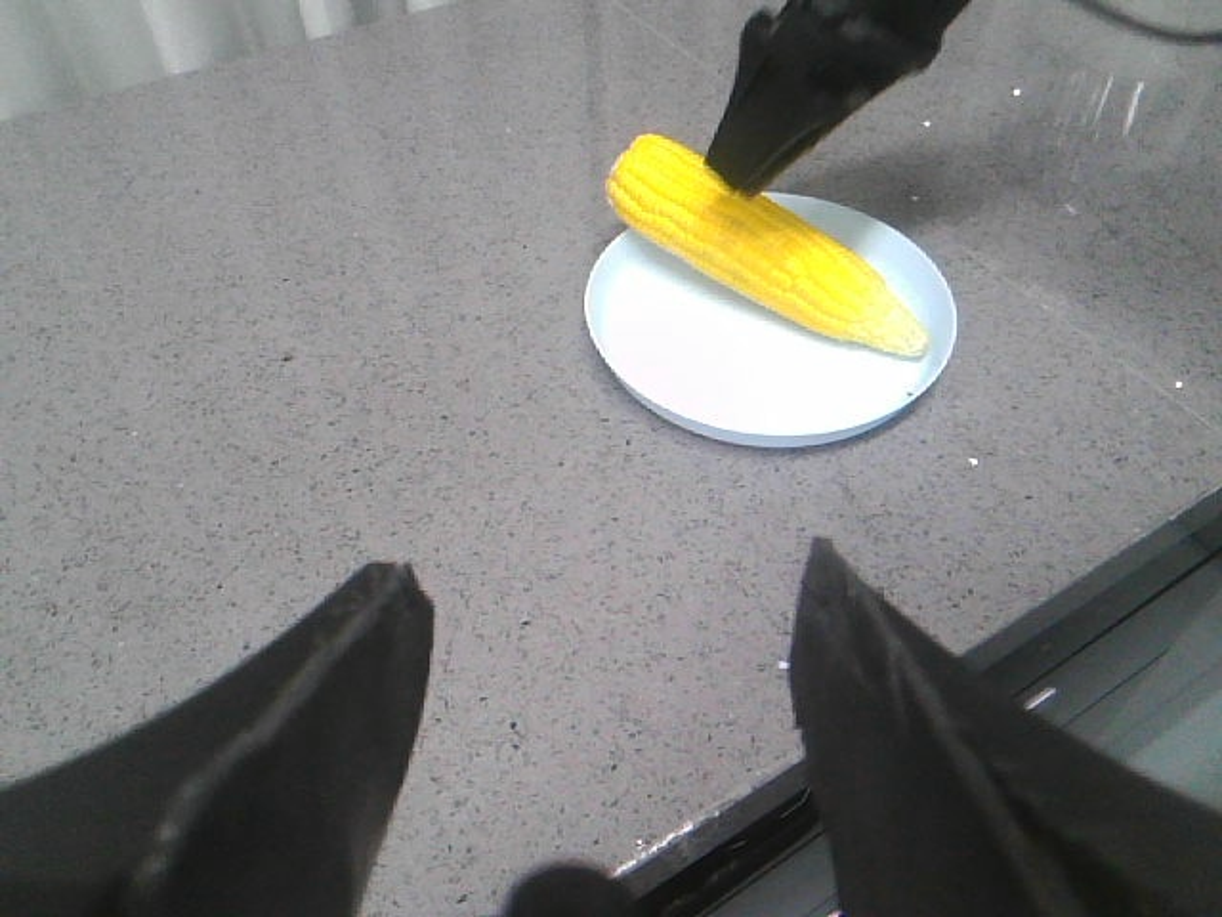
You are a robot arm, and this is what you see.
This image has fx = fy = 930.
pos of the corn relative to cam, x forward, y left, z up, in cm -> (45.8, -6.2, 8.6)
